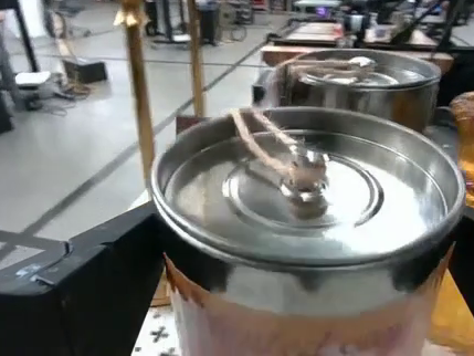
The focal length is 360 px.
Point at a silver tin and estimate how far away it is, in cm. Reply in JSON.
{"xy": [396, 96], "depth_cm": 15.6}
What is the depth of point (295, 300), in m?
0.071
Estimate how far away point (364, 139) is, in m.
0.114
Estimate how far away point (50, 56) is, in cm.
388.9
